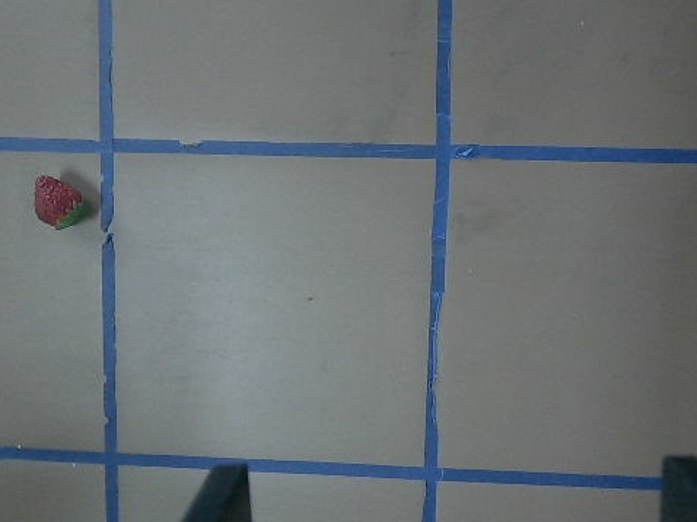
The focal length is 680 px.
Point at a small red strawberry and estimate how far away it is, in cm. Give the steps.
Location: (59, 201)
Endpoints: (48, 224), (67, 186)
Span in the image = √((67 - 48)² + (224 - 186)²) = 42 px
True span ≈ 2.9 cm
Distance from the camera = focal length × true span / span in the image = 680 × 2.9 / 42 = 47.0 cm
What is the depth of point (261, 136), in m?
0.487
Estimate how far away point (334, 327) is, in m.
0.498
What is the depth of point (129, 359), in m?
0.509
